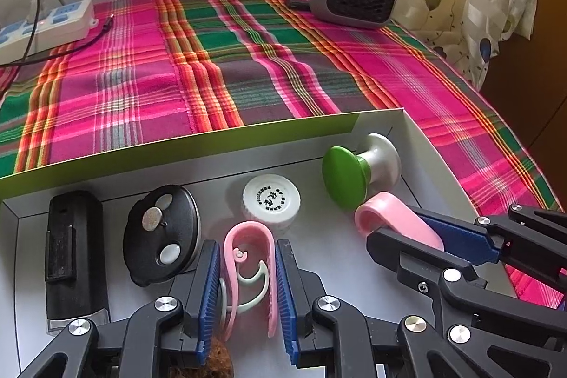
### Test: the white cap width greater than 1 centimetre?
Yes.

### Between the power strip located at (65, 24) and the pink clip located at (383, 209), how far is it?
About 32 centimetres.

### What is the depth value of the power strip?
About 23 centimetres.

